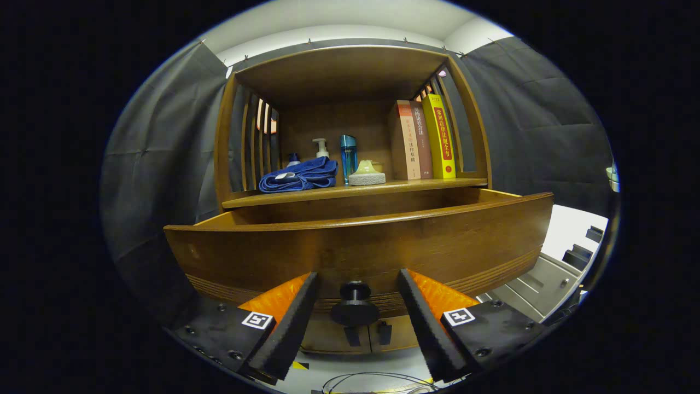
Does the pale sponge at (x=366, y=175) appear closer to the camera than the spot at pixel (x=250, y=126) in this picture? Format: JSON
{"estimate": true}
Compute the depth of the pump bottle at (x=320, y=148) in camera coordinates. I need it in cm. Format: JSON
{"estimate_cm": 61}
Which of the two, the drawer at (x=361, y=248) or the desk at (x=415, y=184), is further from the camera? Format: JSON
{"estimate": "desk"}
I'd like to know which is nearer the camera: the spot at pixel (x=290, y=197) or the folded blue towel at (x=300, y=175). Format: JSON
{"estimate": "spot at pixel (x=290, y=197)"}
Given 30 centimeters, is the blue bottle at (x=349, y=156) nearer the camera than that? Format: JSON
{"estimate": false}
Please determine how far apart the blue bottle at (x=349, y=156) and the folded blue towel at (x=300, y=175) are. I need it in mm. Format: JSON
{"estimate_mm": 253}
